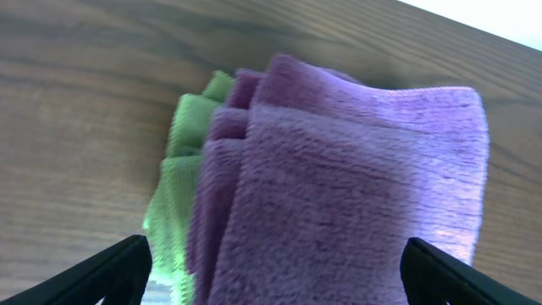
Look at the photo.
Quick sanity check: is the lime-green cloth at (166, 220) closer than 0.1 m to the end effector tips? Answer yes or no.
Yes.

